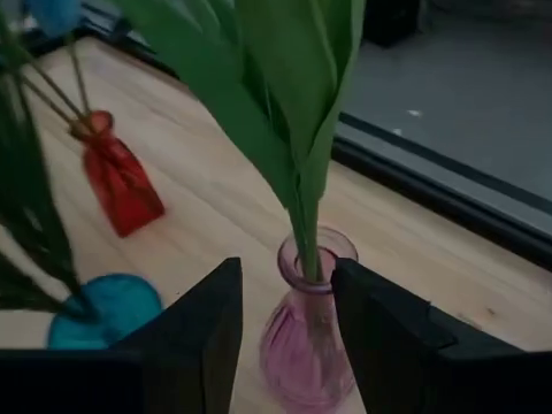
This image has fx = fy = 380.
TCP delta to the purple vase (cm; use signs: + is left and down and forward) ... -1.5, +14.1, +9.7
